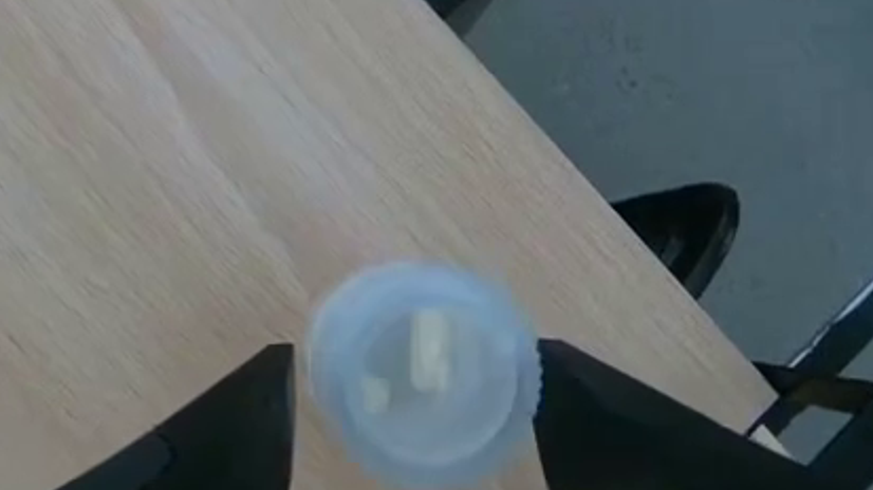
In this image, is the bluish cap located at (421, 374) less than 3 centimeters from the tips of the fingers? -> Yes
